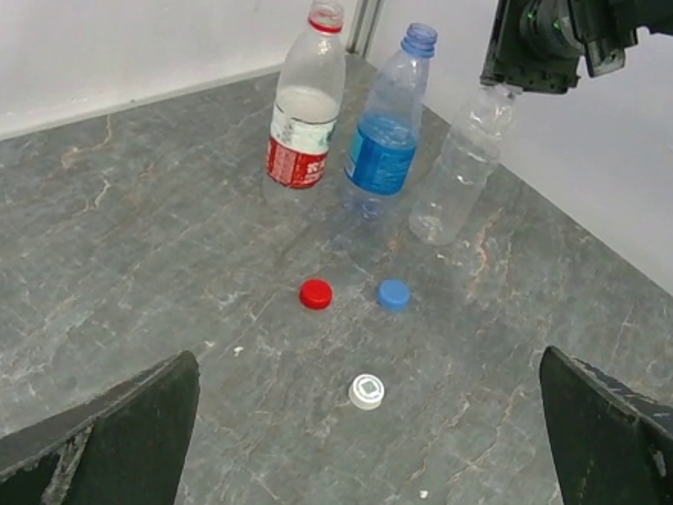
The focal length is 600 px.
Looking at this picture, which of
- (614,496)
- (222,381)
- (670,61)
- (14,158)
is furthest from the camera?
(670,61)

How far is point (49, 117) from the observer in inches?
27.58

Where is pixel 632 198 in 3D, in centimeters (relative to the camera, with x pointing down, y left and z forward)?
(-7.4, -40.1, 79.0)

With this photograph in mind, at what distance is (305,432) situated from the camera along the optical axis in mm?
497

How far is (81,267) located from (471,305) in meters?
0.392

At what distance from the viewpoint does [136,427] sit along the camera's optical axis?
11.2 cm

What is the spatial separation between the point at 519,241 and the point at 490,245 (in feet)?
0.150

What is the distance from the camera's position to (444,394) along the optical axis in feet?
1.817

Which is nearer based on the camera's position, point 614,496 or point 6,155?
point 614,496

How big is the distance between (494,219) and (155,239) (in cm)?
41.1

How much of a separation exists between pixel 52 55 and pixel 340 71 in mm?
324

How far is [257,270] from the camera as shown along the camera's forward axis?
2.002 feet

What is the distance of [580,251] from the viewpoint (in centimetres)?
75.5

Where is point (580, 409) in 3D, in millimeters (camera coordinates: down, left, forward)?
(32, -50, 117)

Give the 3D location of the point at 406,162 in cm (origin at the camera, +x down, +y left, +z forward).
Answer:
(-9.5, -7.5, 64.4)

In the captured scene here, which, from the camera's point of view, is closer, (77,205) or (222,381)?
(222,381)

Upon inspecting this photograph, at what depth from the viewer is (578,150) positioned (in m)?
0.819

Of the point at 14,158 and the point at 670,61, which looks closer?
the point at 14,158

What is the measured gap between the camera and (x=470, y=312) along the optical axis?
0.635 metres

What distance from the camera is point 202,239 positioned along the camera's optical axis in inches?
24.49

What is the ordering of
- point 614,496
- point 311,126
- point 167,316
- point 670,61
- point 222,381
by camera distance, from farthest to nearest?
point 670,61, point 311,126, point 167,316, point 222,381, point 614,496

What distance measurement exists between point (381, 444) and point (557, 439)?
15.47 inches

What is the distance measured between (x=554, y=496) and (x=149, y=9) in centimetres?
67.6
